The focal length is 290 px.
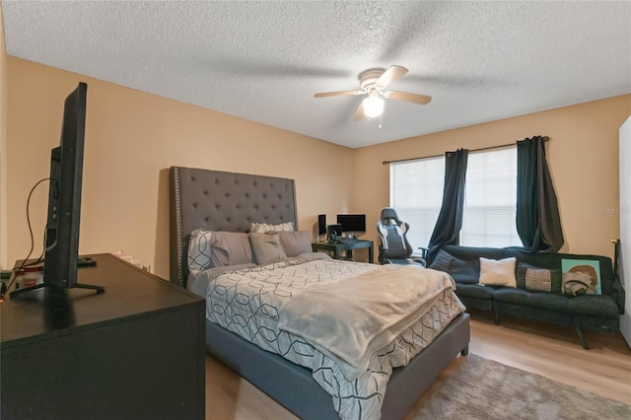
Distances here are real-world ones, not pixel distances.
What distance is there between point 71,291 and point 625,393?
3.32 metres

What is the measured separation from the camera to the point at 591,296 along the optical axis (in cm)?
274

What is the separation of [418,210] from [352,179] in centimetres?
139

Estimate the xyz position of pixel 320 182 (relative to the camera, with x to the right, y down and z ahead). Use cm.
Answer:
(9, -45, 475)

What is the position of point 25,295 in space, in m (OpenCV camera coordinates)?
(-1.02, 0.30, 1.00)

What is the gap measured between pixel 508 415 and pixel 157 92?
389 cm

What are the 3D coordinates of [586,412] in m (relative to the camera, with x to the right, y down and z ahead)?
(1.69, 1.26, 1.78)

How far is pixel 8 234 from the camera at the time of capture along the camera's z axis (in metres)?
2.20

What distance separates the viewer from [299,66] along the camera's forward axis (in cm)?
237

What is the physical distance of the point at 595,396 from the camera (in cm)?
192

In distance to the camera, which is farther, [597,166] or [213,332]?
[597,166]

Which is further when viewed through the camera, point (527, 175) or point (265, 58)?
point (527, 175)

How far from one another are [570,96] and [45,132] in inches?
194

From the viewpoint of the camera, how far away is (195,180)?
3139mm

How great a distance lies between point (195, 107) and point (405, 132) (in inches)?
116

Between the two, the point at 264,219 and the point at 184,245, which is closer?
the point at 184,245

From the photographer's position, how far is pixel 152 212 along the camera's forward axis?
2.95 metres

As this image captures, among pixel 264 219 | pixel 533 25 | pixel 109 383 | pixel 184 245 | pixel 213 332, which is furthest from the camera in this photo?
pixel 264 219

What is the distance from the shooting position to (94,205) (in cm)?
257

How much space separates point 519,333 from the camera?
296cm

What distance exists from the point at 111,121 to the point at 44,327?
260 centimetres

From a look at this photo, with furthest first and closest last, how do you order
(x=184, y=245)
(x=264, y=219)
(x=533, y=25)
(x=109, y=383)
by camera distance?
(x=264, y=219) → (x=184, y=245) → (x=533, y=25) → (x=109, y=383)

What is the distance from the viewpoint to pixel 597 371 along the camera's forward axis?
2.24 meters
